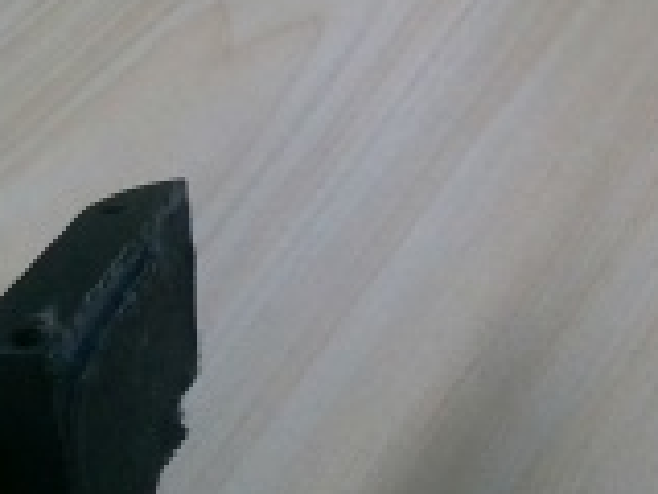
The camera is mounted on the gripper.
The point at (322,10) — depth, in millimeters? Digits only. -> 212
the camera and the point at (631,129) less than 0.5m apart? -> Yes.
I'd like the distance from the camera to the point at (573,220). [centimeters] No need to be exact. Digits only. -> 18
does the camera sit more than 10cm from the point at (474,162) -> Yes.
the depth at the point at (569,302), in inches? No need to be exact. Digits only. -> 7
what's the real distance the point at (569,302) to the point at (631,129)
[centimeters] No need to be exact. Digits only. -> 5
